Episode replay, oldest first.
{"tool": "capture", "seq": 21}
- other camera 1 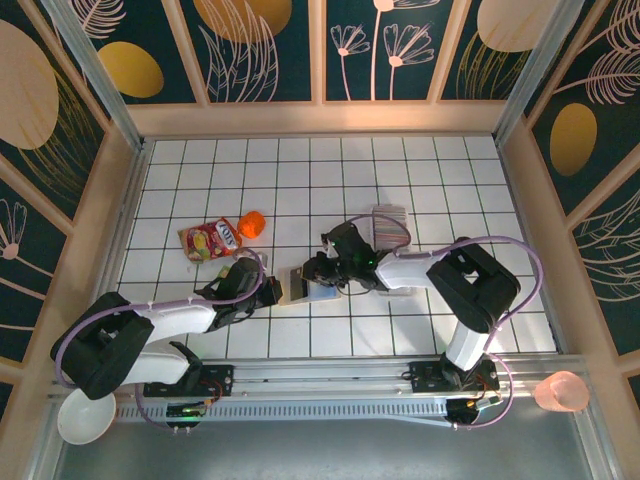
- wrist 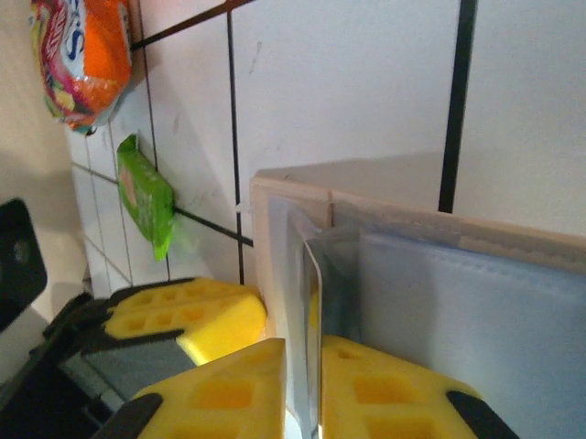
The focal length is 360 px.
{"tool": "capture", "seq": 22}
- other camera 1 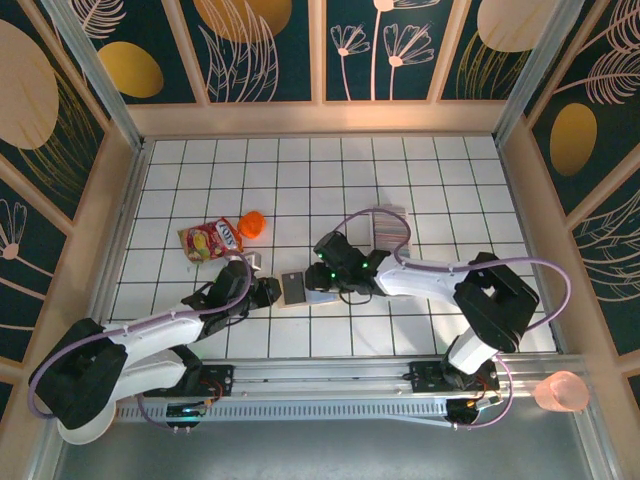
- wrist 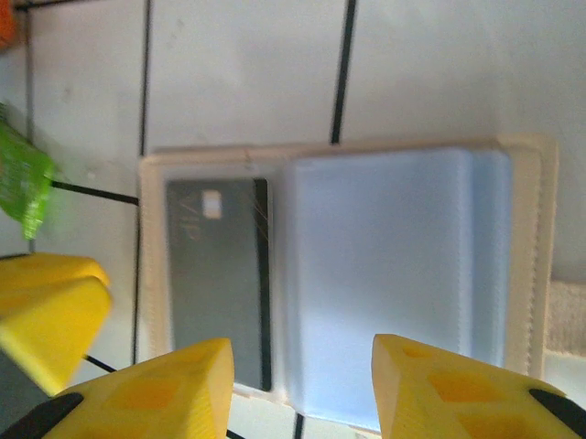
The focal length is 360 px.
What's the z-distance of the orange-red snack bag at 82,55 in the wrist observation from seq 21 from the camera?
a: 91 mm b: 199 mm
b
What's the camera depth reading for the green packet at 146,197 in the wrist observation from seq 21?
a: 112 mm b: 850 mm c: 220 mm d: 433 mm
c
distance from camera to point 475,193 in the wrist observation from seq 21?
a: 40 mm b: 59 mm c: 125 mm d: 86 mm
d
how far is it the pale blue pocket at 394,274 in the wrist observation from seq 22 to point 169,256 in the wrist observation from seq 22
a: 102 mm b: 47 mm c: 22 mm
a
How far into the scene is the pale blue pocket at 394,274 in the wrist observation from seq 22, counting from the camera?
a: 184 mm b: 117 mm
b
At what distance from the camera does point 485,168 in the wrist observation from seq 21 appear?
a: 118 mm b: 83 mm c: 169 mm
b
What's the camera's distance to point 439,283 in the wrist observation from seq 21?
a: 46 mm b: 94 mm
b
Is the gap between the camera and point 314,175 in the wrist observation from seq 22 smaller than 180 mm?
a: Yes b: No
a
